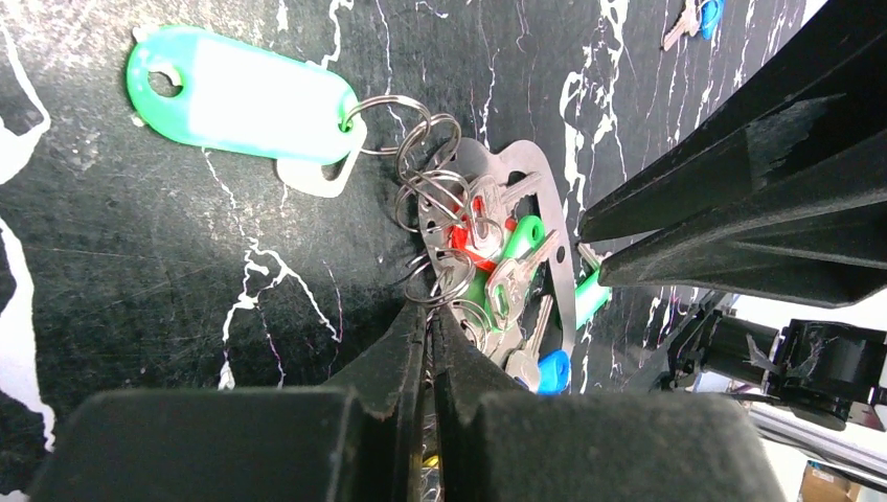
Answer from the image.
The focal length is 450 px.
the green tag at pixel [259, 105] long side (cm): 5.1
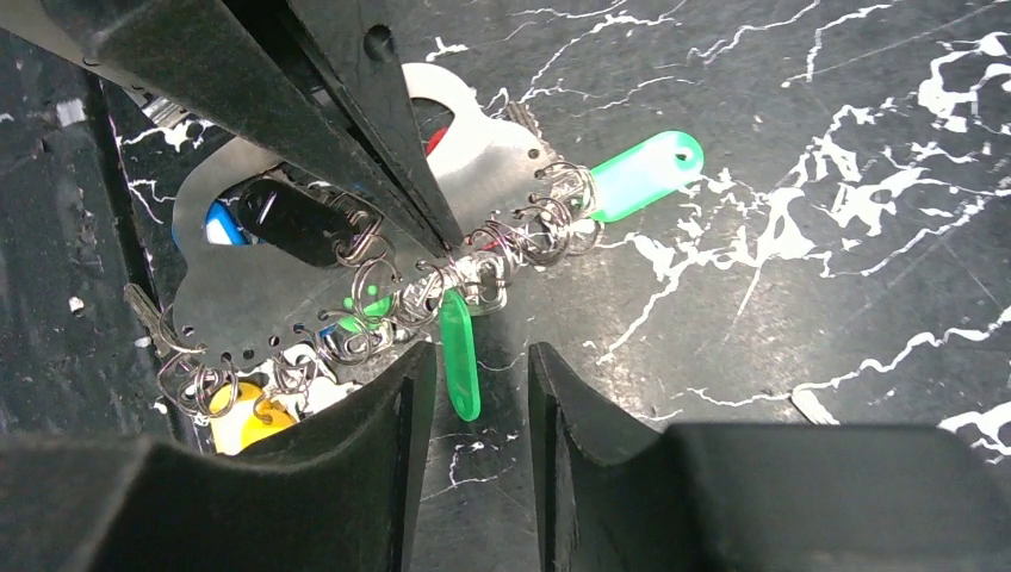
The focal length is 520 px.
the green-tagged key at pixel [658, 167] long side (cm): 4.5
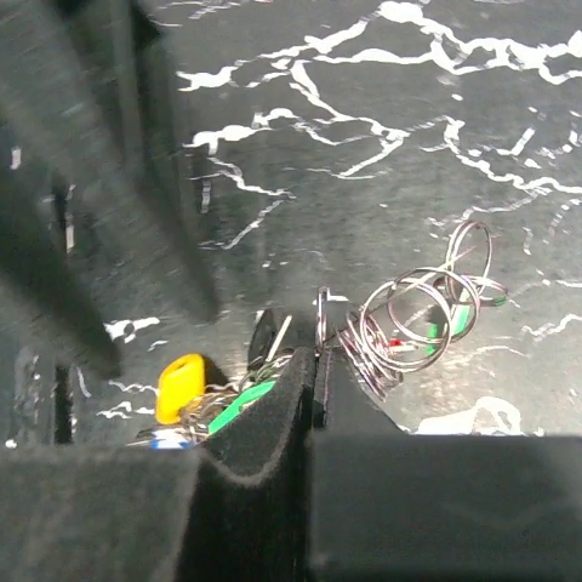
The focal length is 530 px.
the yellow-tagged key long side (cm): 3.1
